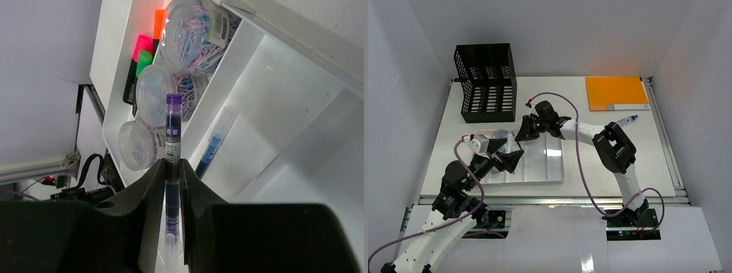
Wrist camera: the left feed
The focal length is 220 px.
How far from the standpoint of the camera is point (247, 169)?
200 mm

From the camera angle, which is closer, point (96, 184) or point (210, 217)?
point (210, 217)

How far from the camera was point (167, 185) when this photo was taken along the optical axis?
148 mm

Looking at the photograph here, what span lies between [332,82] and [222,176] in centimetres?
12.5

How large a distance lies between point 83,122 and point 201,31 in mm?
537

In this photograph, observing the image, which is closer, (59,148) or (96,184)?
(96,184)

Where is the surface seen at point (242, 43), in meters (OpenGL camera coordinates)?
(0.045, 0.071, -0.164)

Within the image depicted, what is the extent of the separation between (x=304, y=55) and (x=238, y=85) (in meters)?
0.074

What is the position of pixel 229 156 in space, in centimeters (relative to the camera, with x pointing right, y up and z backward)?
(4.5, -1.6, -21.5)

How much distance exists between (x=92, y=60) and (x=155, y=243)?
1.674ft

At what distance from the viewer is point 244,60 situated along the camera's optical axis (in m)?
0.180

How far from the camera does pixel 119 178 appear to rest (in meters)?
0.446

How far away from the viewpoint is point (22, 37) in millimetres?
434

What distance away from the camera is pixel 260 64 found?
0.177 m

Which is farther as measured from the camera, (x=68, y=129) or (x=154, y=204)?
(x=68, y=129)

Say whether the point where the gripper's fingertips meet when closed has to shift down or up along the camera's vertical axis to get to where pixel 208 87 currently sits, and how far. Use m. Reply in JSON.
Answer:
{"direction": "up", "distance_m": 0.059}

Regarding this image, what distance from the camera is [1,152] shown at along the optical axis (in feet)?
1.973

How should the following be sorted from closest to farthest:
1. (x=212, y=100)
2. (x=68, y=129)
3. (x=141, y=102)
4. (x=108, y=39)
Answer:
(x=212, y=100) → (x=141, y=102) → (x=108, y=39) → (x=68, y=129)

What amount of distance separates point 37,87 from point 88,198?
31.3cm

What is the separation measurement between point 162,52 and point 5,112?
51.8cm

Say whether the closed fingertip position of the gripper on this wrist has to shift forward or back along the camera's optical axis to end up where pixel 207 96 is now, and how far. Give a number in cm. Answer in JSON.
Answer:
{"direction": "forward", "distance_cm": 4.2}

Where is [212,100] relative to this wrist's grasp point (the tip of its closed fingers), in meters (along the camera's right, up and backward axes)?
(0.033, 0.052, -0.049)

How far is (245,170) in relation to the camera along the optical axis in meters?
0.201

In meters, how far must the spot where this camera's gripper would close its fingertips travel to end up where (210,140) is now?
0.089

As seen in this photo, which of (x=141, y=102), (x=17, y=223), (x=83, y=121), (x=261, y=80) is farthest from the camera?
(x=83, y=121)

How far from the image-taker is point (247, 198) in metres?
0.201

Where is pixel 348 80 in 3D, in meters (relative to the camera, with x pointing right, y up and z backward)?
(0.086, 0.031, -0.113)
